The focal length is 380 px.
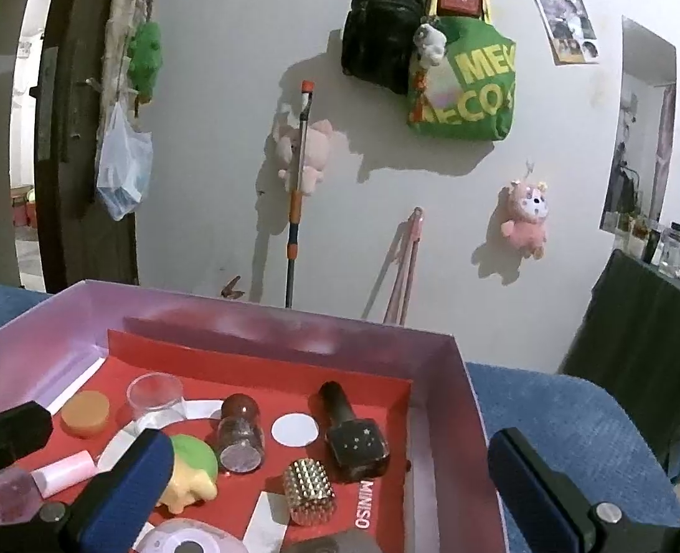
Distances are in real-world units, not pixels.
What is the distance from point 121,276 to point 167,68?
0.797 metres

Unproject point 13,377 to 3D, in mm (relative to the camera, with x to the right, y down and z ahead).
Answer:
(-245, 66, 200)

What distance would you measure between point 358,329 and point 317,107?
109.4 cm

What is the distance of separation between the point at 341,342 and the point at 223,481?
12.6cm

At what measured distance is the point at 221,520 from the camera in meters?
0.169

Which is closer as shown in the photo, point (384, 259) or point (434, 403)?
point (434, 403)

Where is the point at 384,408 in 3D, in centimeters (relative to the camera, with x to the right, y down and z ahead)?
(3.3, 9.6, 26.8)

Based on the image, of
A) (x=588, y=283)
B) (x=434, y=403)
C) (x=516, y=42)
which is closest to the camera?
(x=434, y=403)

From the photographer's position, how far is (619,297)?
108.7 cm

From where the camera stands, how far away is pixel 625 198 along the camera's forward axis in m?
1.118

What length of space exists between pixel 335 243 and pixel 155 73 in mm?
834

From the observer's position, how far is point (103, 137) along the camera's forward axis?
0.794 m

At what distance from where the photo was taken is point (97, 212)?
886 millimetres

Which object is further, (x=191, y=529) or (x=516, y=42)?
(x=516, y=42)

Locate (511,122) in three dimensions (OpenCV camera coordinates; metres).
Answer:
(0.519, -0.480, 1.017)

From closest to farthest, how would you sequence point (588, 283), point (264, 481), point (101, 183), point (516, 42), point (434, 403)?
point (264, 481) → point (434, 403) → point (101, 183) → point (516, 42) → point (588, 283)

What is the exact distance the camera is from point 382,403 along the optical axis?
269 mm

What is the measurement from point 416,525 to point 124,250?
55.90 inches

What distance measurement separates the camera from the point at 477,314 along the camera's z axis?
1335mm

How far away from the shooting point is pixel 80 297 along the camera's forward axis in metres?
0.278

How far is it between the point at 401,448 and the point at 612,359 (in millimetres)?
1254

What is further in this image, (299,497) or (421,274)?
(421,274)

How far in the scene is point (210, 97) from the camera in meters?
1.201
